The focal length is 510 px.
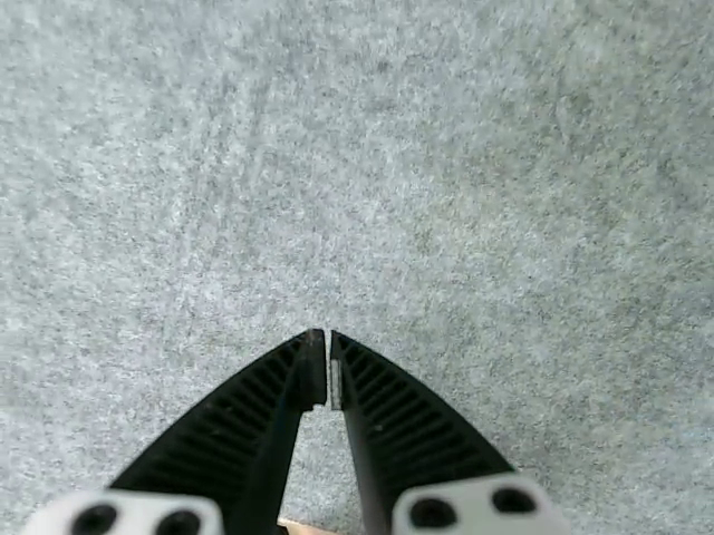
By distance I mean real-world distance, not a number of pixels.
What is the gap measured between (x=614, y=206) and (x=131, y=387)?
0.748ft

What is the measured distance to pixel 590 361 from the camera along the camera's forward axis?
236mm

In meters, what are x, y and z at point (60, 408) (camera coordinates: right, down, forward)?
(-0.136, 0.070, 0.246)

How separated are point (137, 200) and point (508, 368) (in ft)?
0.59

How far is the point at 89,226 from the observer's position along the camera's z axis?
208 mm

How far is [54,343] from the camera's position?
0.23 metres

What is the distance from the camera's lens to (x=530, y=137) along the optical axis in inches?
7.73

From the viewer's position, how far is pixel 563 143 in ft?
0.65

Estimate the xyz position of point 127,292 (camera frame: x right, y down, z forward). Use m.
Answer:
(-0.094, 0.013, 0.221)

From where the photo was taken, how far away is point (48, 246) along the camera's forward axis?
21.2 cm

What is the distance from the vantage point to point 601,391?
9.55 inches

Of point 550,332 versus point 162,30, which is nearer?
point 162,30

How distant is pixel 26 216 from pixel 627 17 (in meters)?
0.24

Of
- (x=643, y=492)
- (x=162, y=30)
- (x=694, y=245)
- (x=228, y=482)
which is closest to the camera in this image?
(x=228, y=482)

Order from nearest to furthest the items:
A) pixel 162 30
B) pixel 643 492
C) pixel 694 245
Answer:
pixel 162 30 < pixel 694 245 < pixel 643 492

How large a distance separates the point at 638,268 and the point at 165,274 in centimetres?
20.2

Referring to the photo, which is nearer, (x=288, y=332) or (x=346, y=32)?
(x=346, y=32)

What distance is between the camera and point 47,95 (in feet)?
0.61

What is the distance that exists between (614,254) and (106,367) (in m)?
0.23

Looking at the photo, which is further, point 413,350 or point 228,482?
point 413,350

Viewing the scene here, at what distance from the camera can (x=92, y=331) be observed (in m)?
0.23

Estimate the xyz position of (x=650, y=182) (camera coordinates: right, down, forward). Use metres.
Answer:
(0.123, -0.032, 0.204)

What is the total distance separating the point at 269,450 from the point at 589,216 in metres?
0.17
